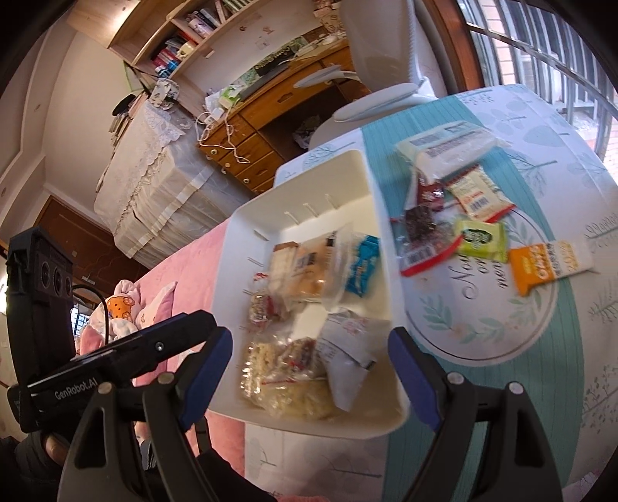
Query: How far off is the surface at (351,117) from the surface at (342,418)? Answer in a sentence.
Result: The real-world distance between the surface at (342,418) and the surface at (351,117) is approximately 541 mm.
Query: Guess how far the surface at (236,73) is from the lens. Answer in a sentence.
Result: The range from the camera to the surface at (236,73) is 1154 mm.
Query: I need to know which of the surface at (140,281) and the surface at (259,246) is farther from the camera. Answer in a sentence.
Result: Depth comparison of the surface at (140,281) and the surface at (259,246): the farther is the surface at (140,281).
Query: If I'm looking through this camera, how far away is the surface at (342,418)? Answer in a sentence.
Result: The picture puts the surface at (342,418) at a depth of 198 mm.
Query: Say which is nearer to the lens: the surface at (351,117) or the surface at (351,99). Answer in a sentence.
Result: Looking at the surface at (351,117) and the surface at (351,99), what sits nearer the lens is the surface at (351,117).
